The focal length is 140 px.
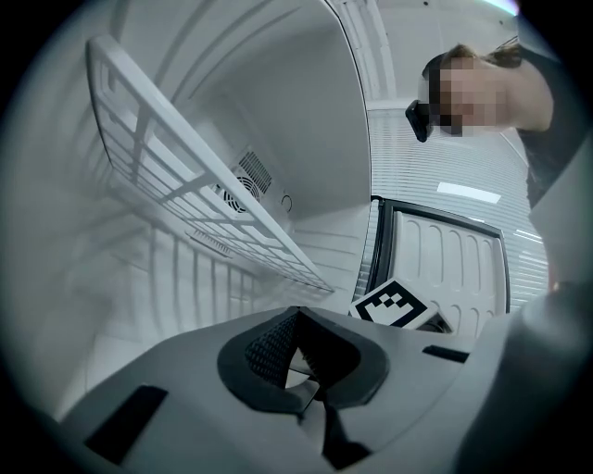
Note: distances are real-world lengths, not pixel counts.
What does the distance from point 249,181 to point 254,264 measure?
17.5 centimetres

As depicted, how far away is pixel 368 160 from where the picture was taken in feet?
0.766

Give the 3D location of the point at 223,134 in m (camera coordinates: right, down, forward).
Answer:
(-0.123, -0.177, 0.192)

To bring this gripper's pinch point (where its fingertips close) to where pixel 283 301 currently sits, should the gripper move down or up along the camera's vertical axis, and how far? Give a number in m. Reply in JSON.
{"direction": "down", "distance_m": 0.092}

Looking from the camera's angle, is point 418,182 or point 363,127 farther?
point 418,182

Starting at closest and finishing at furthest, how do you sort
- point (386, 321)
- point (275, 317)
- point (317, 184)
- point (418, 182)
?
point (275, 317) → point (386, 321) → point (317, 184) → point (418, 182)

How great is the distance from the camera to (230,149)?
0.210 meters

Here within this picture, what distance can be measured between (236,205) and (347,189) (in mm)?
248

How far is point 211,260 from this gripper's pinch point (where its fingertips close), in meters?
0.187

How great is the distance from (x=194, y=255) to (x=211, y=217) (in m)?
0.135

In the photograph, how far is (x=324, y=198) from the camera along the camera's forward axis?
35.9cm

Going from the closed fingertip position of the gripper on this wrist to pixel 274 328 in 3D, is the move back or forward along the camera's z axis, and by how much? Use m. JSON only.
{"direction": "back", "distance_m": 0.037}

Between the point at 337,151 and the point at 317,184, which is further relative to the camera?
the point at 317,184

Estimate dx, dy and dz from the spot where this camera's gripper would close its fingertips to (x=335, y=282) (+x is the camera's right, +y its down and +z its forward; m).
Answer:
(0.077, 0.041, 0.171)

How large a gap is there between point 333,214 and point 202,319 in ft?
1.229

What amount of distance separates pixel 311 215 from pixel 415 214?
0.276m

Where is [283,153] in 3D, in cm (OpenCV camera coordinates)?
(-2.6, -17.9, 26.8)

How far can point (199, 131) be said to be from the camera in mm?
157

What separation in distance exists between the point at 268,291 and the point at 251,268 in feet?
0.251

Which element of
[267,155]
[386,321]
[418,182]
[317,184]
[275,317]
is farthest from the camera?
[418,182]

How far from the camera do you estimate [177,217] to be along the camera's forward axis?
0.526 ft

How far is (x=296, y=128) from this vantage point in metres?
0.212

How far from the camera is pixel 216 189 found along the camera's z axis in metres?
0.201

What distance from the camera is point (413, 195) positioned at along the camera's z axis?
0.421 meters

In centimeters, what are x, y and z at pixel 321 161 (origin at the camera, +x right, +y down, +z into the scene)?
(5.4, -15.8, 26.4)

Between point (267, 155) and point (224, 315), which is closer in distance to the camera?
point (224, 315)

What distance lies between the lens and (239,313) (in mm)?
277
